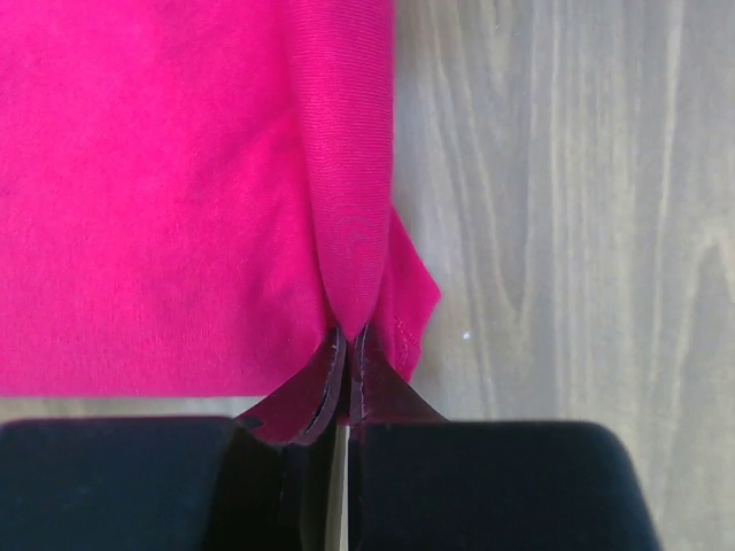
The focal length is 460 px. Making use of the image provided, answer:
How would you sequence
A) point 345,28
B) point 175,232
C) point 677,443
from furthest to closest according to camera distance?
1. point 677,443
2. point 175,232
3. point 345,28

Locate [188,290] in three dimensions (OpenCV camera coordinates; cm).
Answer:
(-5.9, 0.4, 14.9)

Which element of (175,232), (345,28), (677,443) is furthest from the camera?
(677,443)

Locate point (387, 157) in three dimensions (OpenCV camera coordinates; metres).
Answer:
(0.005, -0.033, 0.125)

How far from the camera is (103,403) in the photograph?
15.9 centimetres

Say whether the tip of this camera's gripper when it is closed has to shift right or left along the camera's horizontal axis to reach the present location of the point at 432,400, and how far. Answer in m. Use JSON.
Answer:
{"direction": "right", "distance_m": 0.028}

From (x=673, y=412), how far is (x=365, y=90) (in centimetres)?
16.5

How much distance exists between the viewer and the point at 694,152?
0.503ft

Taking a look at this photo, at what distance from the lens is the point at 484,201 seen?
153 mm

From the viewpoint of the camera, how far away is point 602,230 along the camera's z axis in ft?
0.516

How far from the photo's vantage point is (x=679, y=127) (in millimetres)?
151

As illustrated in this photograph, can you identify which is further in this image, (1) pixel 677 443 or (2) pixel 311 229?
(1) pixel 677 443

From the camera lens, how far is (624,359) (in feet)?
0.550

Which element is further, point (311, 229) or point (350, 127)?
point (311, 229)

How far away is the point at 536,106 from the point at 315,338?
106 mm

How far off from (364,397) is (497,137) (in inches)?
4.03

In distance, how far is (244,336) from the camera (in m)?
0.152

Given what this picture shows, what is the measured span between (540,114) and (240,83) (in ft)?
0.316

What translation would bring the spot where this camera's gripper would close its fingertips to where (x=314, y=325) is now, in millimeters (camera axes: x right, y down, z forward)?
(-13, -4, 3)

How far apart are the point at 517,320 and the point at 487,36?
9.5 centimetres

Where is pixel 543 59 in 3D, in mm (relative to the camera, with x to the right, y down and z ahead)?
(56, -71, 144)

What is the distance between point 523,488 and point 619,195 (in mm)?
152

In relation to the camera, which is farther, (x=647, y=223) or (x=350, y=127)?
(x=647, y=223)

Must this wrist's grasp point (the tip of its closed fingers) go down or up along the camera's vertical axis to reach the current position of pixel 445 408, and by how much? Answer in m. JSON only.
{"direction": "down", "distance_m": 0.029}

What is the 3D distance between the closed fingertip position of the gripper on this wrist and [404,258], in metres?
0.031

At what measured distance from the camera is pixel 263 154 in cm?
14.3

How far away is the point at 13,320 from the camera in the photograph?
14.7 cm
